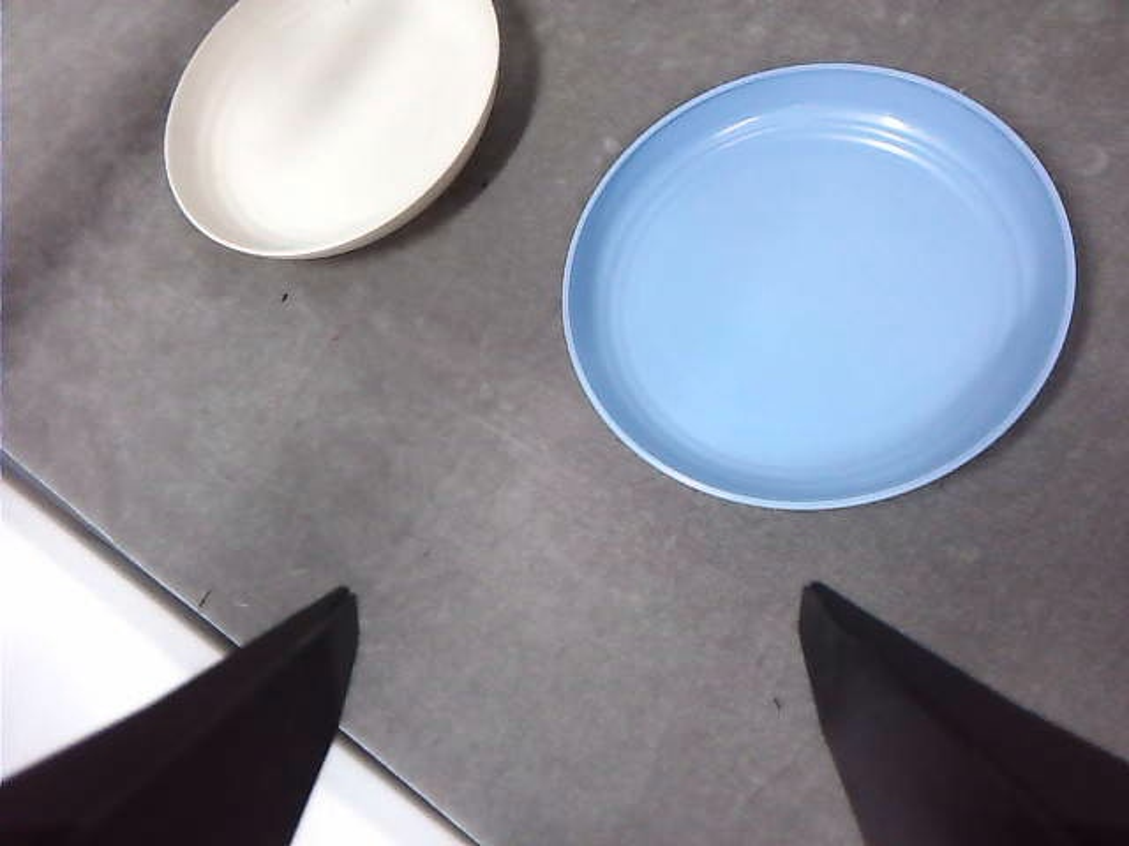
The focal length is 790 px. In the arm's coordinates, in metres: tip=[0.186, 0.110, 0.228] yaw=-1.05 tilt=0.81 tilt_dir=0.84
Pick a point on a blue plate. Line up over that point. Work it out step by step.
Blue plate: at (821, 284)
Spot straight below the gripper: (742, 693)
Offset right in the image ≈ 0.046 m
Offset up in the image ≈ 0.166 m
Image right, in the arm's axes = (cos(yaw), sin(yaw)) = (cos(-1.05), sin(-1.05)) = (0.498, -0.867)
Image up, in the arm's axes = (-sin(yaw), cos(yaw)) = (0.867, 0.498)
Move = offset right × image right + offset up × image up = 0.046 × (0.498, -0.867) + 0.166 × (0.867, 0.498) = (0.167, 0.043) m
New position = tip + move = (0.186, 0.110) + (0.167, 0.043) = (0.353, 0.153) m
Distance to move = √(0.167² + 0.043²) = 0.172 m
Already lined up (within 0.02 m)? 0.172 ≥ 0.02, so no
